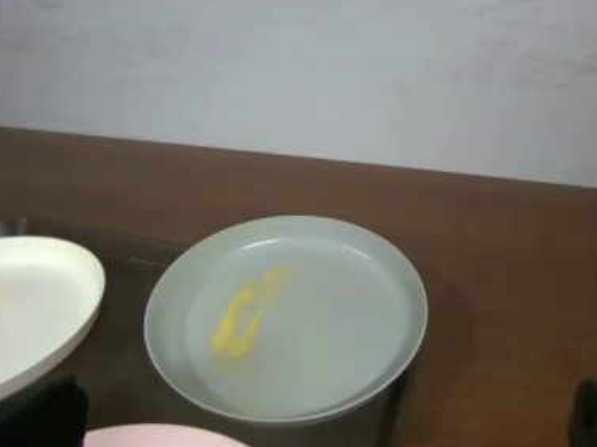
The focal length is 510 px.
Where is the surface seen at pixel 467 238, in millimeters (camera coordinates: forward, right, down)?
(482, 162, 14)

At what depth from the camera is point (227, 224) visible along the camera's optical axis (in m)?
0.512

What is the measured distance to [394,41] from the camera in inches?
21.89

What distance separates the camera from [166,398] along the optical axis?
0.321 meters

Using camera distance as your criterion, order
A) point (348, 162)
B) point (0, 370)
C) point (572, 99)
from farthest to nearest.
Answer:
point (348, 162) → point (572, 99) → point (0, 370)

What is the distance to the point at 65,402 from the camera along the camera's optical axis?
0.092 meters

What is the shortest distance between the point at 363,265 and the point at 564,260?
190 millimetres

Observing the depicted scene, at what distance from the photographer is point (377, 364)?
1.103 ft

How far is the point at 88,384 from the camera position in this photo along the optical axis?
33.1 cm

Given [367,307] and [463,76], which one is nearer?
[367,307]

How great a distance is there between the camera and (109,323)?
383mm

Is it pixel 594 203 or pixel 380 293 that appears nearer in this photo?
pixel 380 293

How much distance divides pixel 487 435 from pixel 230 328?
7.17 inches

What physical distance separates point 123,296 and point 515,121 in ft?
1.455

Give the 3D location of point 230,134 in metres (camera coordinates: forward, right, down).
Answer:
(0.673, -0.087, -0.117)

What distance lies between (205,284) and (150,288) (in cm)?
5.2

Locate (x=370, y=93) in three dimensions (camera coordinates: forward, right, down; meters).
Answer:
(0.592, 0.086, -0.152)

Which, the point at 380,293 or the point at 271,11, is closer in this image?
the point at 380,293

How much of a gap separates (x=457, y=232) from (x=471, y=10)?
0.234 m

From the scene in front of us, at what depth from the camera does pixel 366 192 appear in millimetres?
570

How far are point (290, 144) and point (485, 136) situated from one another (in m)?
0.238

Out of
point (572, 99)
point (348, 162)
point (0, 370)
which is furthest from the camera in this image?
point (348, 162)

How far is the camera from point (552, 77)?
526 mm
